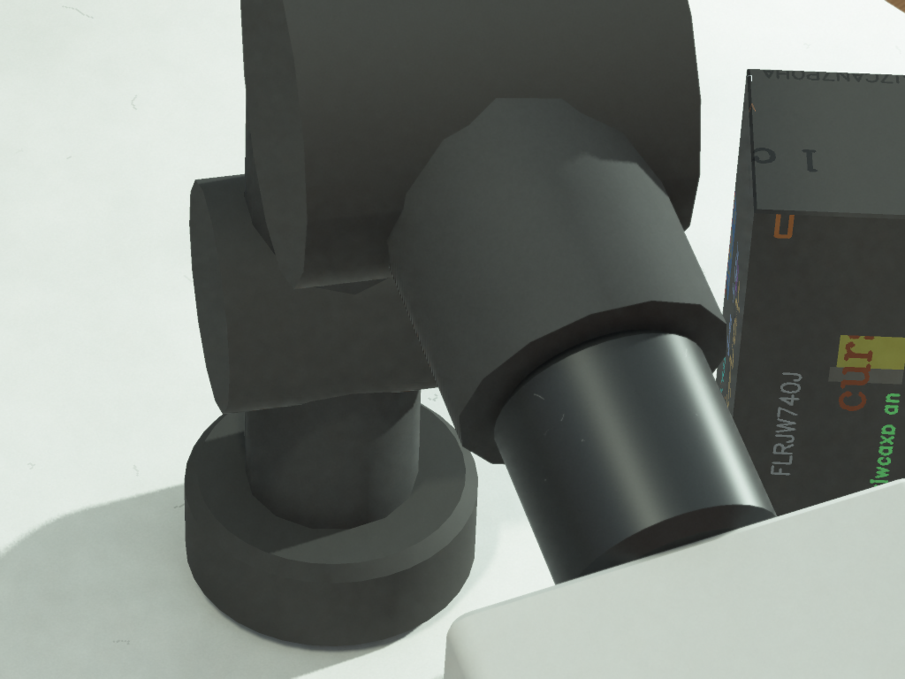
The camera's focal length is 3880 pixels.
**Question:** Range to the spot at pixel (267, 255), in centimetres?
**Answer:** 111 cm.

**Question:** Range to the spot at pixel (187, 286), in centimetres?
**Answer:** 131 cm.

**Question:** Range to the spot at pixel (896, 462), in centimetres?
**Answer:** 109 cm.

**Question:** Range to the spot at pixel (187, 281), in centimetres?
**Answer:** 132 cm.

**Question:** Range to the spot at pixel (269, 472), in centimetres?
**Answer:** 117 cm.

